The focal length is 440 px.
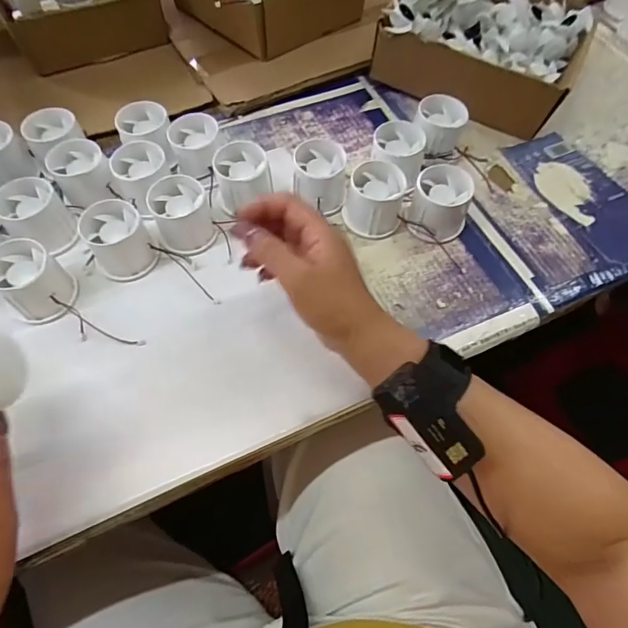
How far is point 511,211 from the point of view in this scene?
0.454 meters

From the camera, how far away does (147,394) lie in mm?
367

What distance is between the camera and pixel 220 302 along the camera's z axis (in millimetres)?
397

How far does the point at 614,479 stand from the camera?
0.924 feet

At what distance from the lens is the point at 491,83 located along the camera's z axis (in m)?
0.476

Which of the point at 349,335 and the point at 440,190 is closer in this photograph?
the point at 349,335

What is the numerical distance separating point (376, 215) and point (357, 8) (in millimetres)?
374

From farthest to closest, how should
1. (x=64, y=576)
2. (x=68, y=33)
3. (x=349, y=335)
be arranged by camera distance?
1. (x=68, y=33)
2. (x=64, y=576)
3. (x=349, y=335)

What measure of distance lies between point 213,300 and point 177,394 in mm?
88

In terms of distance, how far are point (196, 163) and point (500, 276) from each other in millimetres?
312

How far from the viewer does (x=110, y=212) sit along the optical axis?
400 millimetres

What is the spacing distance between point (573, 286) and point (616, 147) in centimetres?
21.5

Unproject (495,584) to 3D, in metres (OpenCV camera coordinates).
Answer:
(0.168, 0.250, 0.410)

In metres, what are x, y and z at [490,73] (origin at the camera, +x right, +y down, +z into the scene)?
(0.186, -0.255, 0.469)

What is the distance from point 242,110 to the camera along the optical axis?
19.91 inches

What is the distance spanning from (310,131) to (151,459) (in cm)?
37.9

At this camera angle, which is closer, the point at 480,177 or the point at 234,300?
the point at 234,300

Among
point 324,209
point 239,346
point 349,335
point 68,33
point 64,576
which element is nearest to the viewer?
point 349,335

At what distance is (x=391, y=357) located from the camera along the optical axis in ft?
0.952

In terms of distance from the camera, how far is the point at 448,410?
265mm

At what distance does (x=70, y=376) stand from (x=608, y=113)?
0.650 meters

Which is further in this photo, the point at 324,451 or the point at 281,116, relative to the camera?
the point at 281,116

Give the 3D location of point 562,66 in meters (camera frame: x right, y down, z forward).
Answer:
(0.286, -0.284, 0.509)
